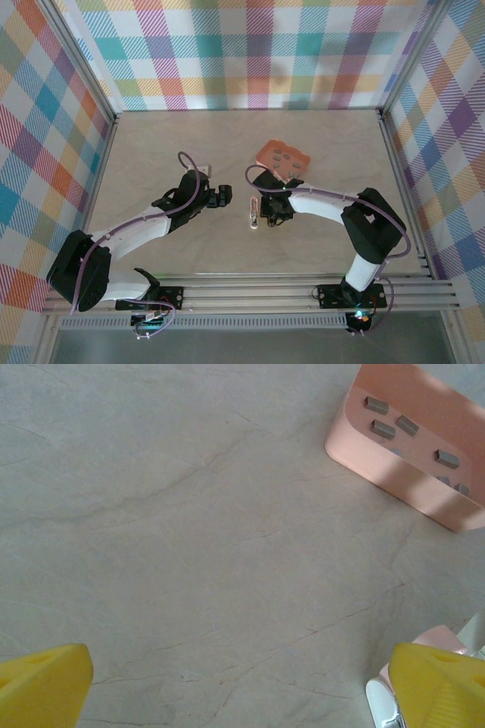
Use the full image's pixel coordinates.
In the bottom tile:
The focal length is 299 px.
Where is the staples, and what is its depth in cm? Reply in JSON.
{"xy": [383, 430], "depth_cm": 30.6}
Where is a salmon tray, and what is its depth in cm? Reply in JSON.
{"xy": [394, 478], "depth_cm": 26.4}
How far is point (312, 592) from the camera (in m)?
0.227
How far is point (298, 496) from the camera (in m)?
0.256
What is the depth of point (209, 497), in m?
0.233
